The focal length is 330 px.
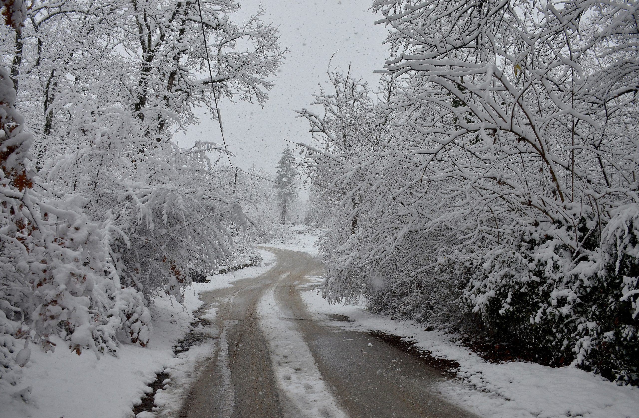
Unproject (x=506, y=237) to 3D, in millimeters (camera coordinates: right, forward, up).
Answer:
(3164, 5500, -478)

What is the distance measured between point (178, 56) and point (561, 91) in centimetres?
1084

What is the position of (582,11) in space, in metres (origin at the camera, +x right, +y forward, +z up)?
(3.24, 4.00, 2.43)

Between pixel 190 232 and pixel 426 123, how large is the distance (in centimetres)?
488

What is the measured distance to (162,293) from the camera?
1052cm

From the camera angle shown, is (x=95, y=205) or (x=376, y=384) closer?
(x=376, y=384)

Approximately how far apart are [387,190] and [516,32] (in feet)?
11.3

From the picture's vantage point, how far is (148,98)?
33.3 ft

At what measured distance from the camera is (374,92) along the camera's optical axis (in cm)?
1268

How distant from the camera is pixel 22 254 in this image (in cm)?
278

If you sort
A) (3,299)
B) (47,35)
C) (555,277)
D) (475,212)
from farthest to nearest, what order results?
1. (47,35)
2. (475,212)
3. (555,277)
4. (3,299)

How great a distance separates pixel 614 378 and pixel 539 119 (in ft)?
11.5

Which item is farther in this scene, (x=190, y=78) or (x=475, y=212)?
(x=190, y=78)

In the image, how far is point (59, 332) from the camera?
285 centimetres

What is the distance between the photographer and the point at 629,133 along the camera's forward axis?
17.5 feet

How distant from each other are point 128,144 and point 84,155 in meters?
0.81

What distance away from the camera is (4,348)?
3020mm

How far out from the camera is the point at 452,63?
361 cm

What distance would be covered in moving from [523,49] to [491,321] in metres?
4.79

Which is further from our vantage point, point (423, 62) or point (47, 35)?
point (47, 35)

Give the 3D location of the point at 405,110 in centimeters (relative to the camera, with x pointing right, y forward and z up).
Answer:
(245, 922, 279)

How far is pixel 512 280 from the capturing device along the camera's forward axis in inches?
204

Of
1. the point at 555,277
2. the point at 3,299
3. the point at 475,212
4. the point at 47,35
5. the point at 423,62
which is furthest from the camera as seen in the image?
the point at 47,35
